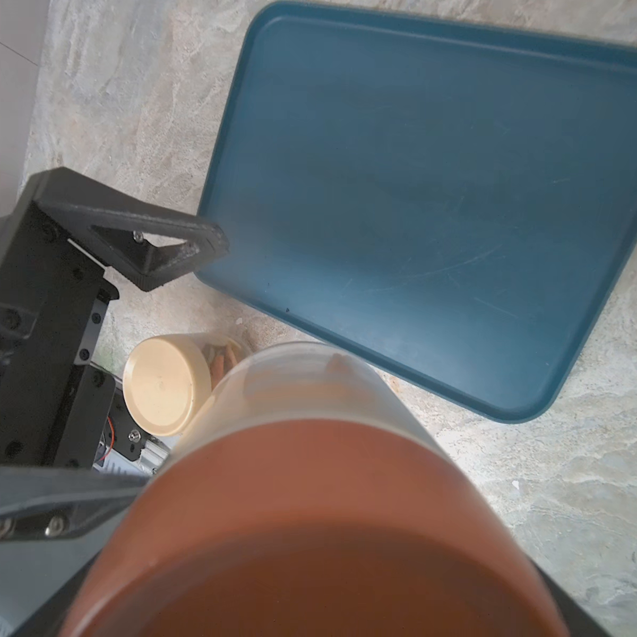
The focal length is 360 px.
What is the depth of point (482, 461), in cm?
31.7
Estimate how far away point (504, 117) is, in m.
0.293
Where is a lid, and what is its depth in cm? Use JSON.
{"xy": [166, 377], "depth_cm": 30.7}
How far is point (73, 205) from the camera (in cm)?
15.1
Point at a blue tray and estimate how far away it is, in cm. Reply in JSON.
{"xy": [442, 166], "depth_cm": 31.2}
